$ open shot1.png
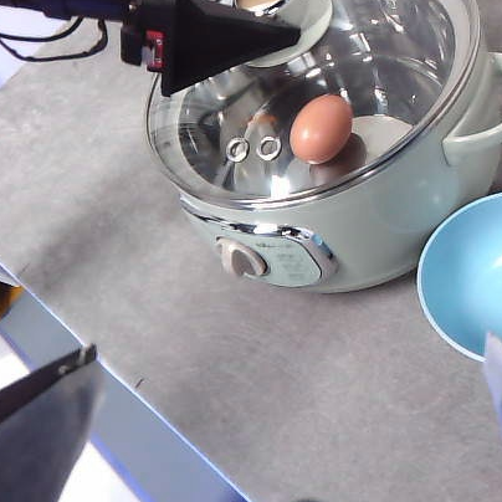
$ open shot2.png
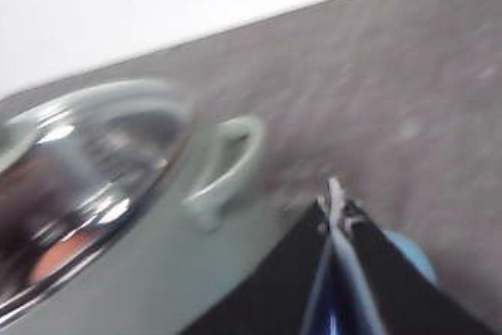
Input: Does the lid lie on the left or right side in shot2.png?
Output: left
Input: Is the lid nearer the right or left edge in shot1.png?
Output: right
